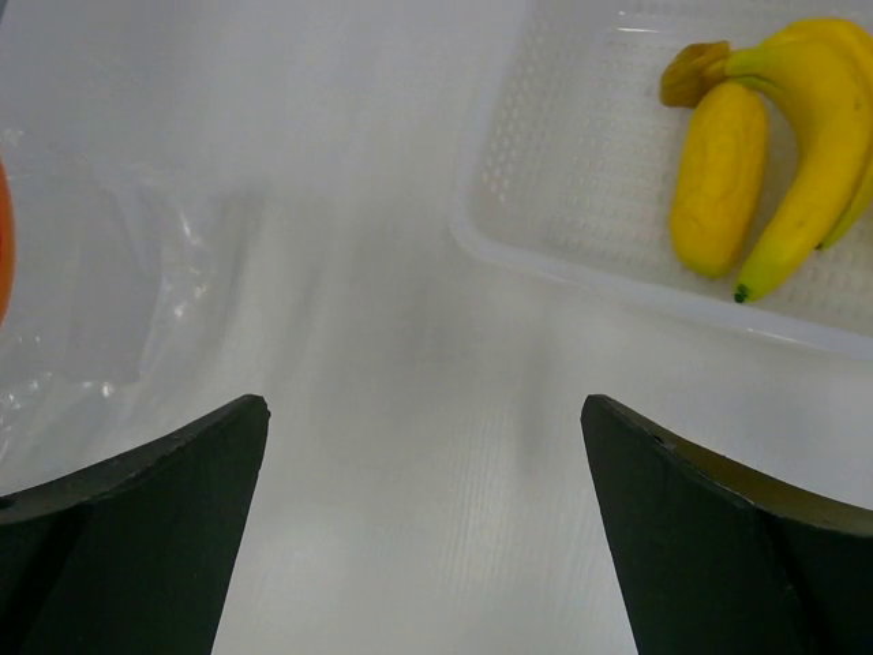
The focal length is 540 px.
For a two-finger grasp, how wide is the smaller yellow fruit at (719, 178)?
Probably around 5.0 cm.
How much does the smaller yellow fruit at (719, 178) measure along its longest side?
around 12.0 cm
